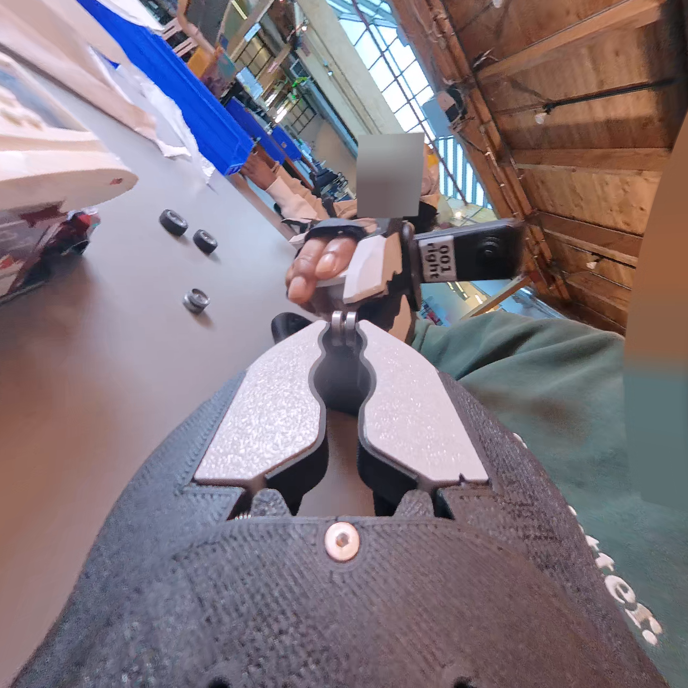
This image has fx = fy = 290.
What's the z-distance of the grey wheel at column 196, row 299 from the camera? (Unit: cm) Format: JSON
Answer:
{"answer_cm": 22.8}
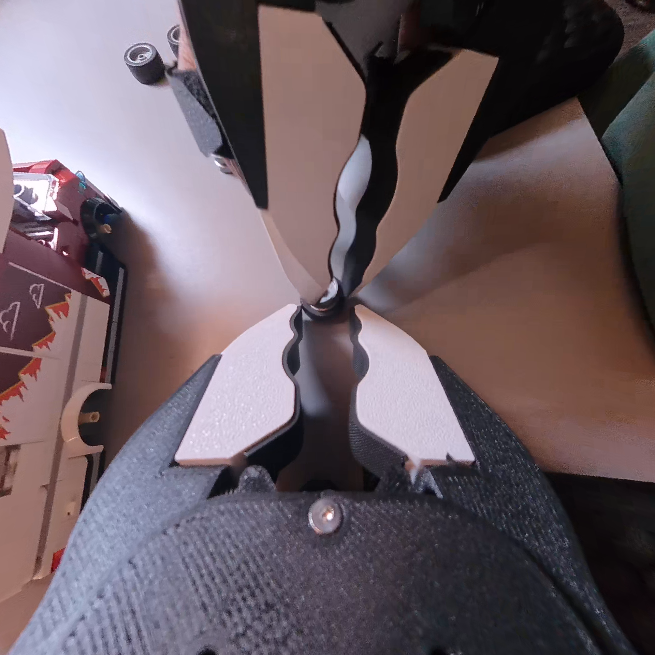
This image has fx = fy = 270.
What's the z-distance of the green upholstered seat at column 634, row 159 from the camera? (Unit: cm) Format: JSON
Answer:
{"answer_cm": 15.3}
